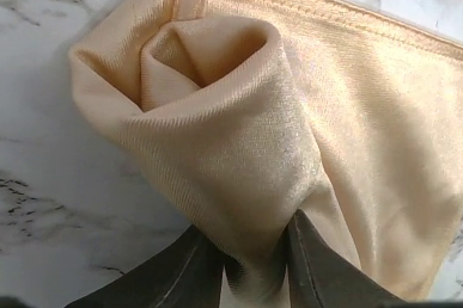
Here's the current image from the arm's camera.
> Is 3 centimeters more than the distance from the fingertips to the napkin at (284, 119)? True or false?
False.
